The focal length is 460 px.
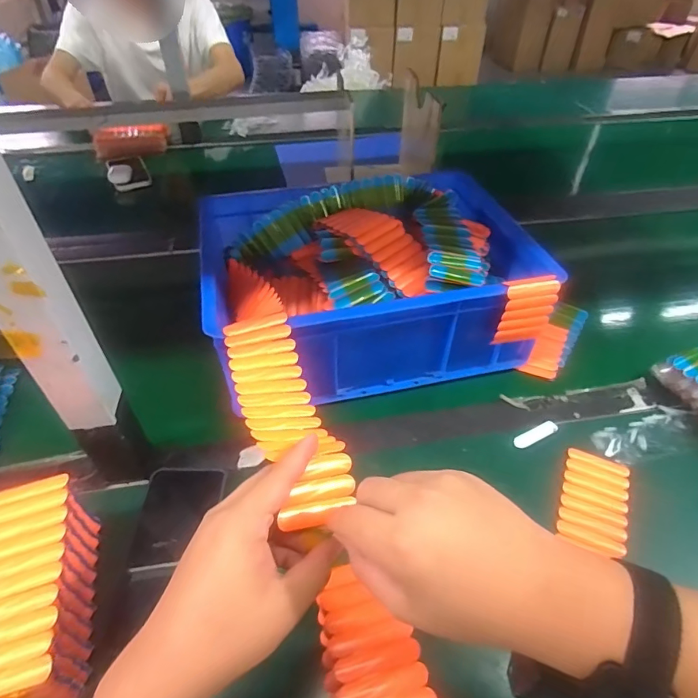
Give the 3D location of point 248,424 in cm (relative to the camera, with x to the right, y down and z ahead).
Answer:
(-7.9, 5.9, 36.4)

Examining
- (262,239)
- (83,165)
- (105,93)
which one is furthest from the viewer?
(105,93)

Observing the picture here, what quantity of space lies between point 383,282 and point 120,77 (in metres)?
1.418

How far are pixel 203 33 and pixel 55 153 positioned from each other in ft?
1.959

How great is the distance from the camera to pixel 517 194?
1.828 metres

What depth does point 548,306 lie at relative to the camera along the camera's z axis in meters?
0.528

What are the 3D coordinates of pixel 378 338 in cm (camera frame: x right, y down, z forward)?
(3.3, -1.2, 52.7)

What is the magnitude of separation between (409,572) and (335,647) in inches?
6.53

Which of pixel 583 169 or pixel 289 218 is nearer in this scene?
pixel 289 218

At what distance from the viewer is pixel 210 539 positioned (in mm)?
264

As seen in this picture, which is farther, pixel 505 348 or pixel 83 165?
pixel 83 165

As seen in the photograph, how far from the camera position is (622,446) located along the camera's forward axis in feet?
1.745

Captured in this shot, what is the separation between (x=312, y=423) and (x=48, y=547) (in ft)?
0.730

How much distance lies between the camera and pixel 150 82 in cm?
151.0

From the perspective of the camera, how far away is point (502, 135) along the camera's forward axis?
1.851 meters

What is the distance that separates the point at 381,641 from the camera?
34.7cm

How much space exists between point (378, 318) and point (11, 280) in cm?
32.3

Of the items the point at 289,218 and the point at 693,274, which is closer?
the point at 289,218

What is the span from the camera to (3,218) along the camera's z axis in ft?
0.943

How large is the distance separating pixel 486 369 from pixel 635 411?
0.184 m

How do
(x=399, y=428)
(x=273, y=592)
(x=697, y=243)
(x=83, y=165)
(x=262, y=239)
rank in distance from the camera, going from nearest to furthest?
(x=273, y=592)
(x=399, y=428)
(x=262, y=239)
(x=83, y=165)
(x=697, y=243)

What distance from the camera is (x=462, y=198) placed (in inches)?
26.18

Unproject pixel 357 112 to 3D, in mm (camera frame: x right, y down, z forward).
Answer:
(30, -791, 1543)
